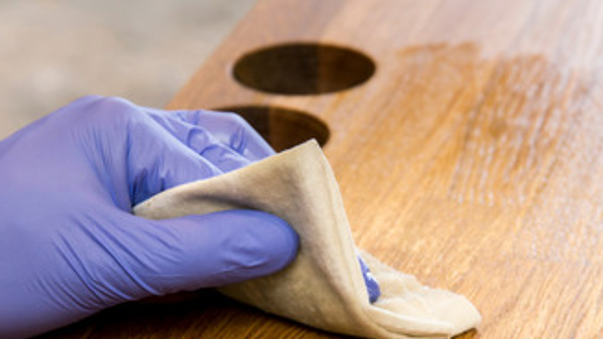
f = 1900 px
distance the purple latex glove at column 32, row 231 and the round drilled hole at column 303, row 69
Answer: 9.7 inches
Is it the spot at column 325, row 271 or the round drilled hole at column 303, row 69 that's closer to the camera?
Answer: The spot at column 325, row 271
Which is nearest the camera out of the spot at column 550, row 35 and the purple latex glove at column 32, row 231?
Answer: The purple latex glove at column 32, row 231
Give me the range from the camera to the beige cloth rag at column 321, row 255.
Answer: 25.9 inches
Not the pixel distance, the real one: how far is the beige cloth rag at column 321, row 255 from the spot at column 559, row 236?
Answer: 4.3 inches
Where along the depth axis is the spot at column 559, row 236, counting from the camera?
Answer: 28.6 inches
